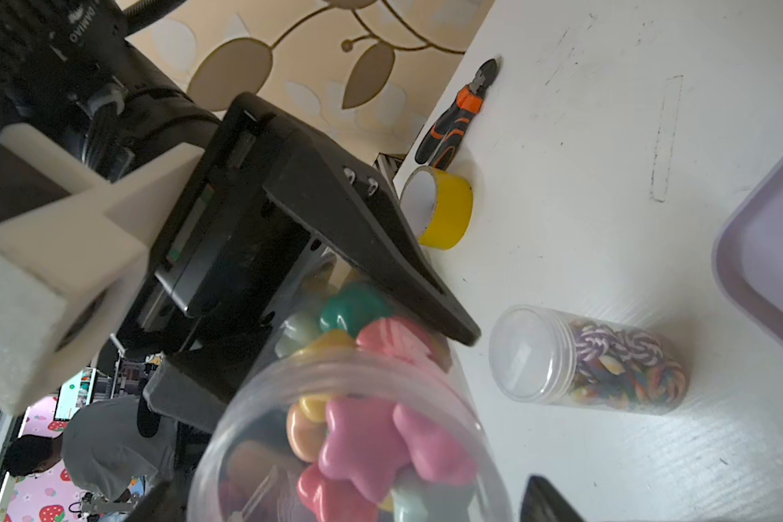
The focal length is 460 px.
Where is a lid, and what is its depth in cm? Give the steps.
Location: (530, 351)
Edge pixels: (489, 354), (575, 354)
Size in pixels = 575 - 489 = 86 px
Physical size ≈ 5.0 cm
Depth = focal length · physical size / size in pixels = 460 · 5.0 / 86 = 26.7 cm
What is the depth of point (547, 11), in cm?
47.3
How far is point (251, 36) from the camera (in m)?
0.631
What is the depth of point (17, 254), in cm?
8.1
